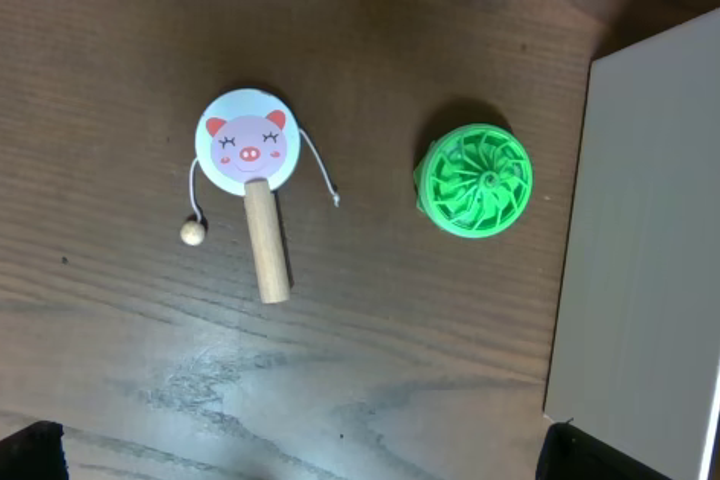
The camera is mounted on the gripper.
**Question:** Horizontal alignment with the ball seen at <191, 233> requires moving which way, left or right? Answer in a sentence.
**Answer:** To grasp the ball seen at <191, 233>, the jaws have to slide left.

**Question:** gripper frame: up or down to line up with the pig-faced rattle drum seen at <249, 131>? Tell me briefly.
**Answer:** You'd move up.

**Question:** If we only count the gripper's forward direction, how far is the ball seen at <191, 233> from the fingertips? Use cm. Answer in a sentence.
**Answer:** The approach-axis offset between the TCP and the ball seen at <191, 233> is 15.6 cm.

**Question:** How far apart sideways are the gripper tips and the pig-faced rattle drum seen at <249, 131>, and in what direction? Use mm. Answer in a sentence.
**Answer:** The lateral offset of the pig-faced rattle drum seen at <249, 131> from the gripper fingertips is 21 mm left.

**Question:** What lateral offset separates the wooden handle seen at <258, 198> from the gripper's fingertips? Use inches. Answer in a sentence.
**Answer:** In the left-right direction, the wooden handle seen at <258, 198> is displaced from the claw by 0.7 in left.

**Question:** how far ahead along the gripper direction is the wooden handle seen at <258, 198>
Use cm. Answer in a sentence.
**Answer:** The approach-axis offset between the TCP and the wooden handle seen at <258, 198> is 15.6 cm.

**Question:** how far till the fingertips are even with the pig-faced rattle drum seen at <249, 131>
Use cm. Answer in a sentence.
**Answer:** Counting only the direction the gripper points, the pig-faced rattle drum seen at <249, 131> is ahead of the jaw tips by 16.9 cm.

